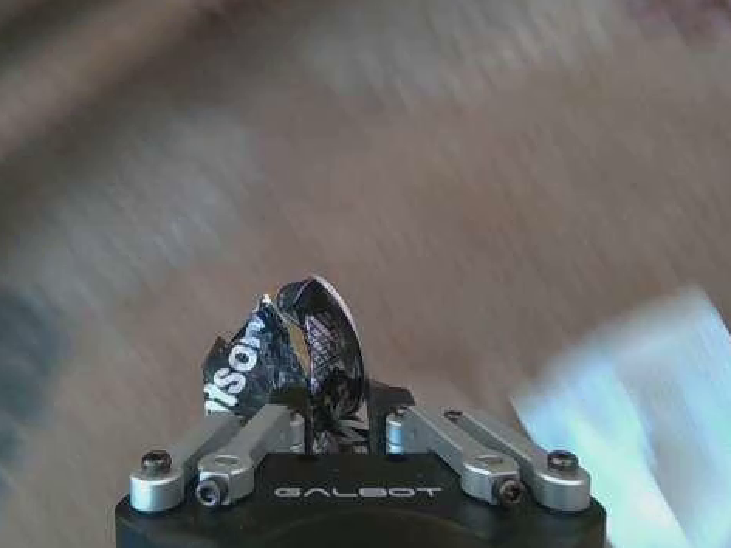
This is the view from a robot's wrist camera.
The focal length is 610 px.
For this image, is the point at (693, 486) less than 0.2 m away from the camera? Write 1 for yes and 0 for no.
0
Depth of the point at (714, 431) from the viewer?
From the viewpoint of this photo, the point at (714, 431) is 0.290 m away.
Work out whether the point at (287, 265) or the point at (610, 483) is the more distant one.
Ranking the point at (287, 265) and the point at (610, 483) by depth, the farther comes out as the point at (287, 265).
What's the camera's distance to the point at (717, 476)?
The camera sees the point at (717, 476) at a depth of 0.282 m.
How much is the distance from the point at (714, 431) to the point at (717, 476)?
The point at (714, 431) and the point at (717, 476) sit about 0.020 m from each other.
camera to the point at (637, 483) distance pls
From where the picture was taken, the point at (637, 483) is about 0.280 m away.
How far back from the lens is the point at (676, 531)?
Relative to the camera, the point at (676, 531) sits at a depth of 0.275 m.
